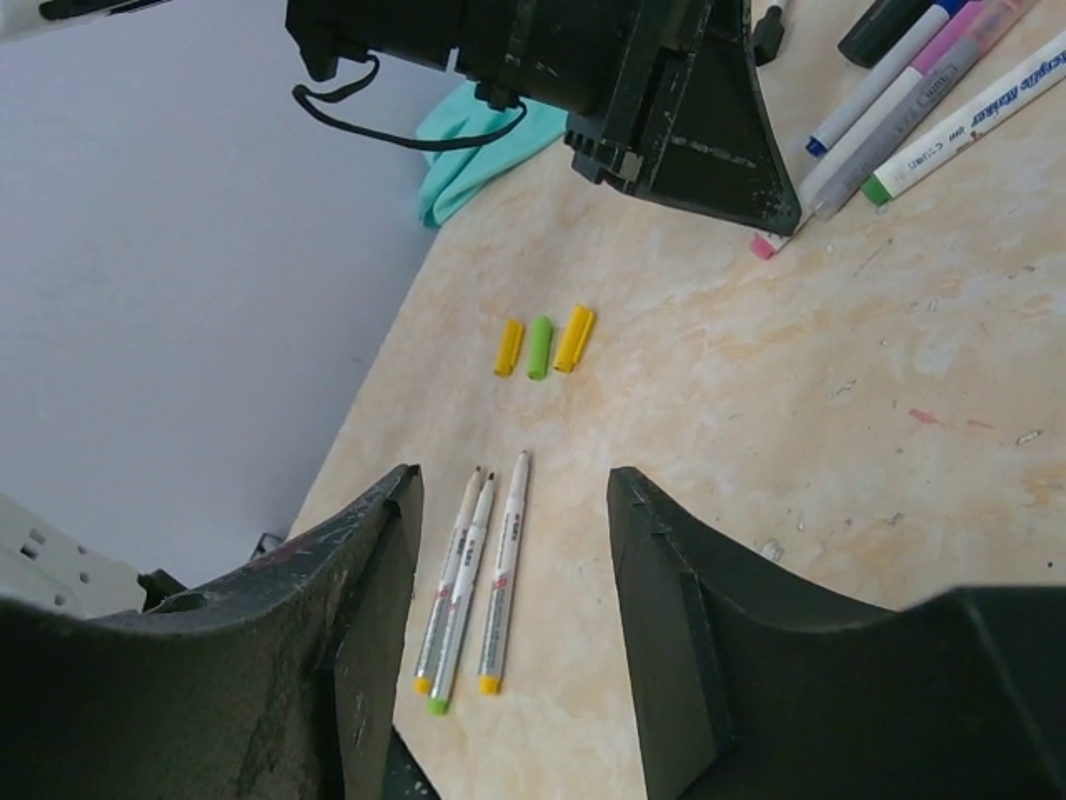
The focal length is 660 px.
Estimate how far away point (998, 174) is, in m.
0.225
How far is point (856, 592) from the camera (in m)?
0.202
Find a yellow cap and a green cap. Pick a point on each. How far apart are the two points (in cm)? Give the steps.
Yellow cap: at (583, 317), depth ≈ 38.1 cm
Green cap: at (542, 329), depth ≈ 41.2 cm
Gap in the image plane ≈ 2.4 cm
Depth gap = 41.2 - 38.1 = 3.1 cm
Distance = √(gap in the image plane² + depth gap²) = √(2.4² + 3.1²) = 3.9 cm
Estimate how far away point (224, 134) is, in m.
0.639
